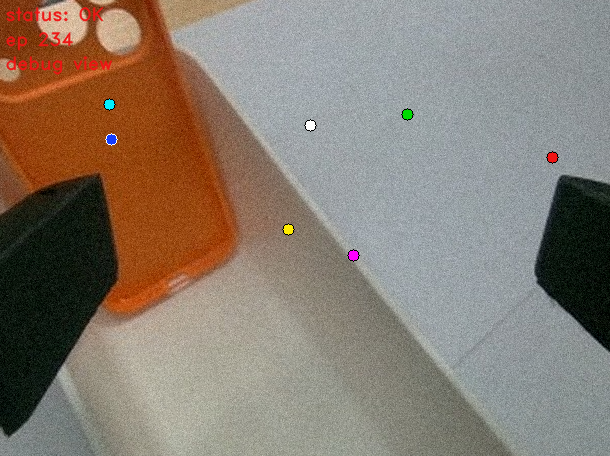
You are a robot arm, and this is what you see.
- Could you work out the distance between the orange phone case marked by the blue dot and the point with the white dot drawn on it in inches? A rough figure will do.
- 6 inches.
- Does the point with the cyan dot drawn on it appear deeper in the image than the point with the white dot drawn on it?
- No.
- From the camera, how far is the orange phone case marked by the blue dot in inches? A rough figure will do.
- 7 inches.
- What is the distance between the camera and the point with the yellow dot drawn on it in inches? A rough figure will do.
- 7 inches.
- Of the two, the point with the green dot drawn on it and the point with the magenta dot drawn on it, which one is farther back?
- The point with the green dot drawn on it.
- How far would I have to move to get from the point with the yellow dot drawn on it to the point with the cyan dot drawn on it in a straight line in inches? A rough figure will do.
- 3 inches.
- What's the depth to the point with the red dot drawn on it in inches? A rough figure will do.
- 12 inches.
